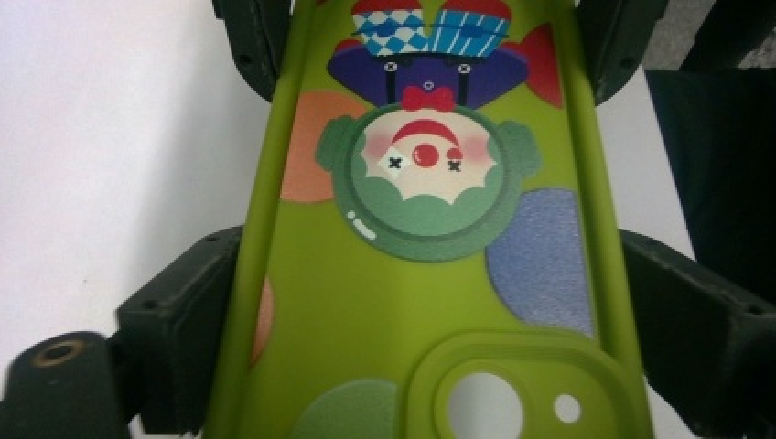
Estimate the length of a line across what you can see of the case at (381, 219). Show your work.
Actual span: about 7.0 cm
Opposite edges: (247, 219), (614, 219)
Span in pixels = 614 - 247 = 367 px
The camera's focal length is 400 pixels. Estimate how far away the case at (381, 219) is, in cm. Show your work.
Depth = focal length * actual span / span in pixels = 400 * 7.0 / 367 = 7.6 cm
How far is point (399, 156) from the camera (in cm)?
8.3
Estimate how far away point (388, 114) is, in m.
0.087
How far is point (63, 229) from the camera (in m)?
0.177
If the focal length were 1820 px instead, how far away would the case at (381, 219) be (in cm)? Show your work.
Depth = focal length * actual span / span in pixels = 1820 * 7.0 / 367 = 34.7 cm
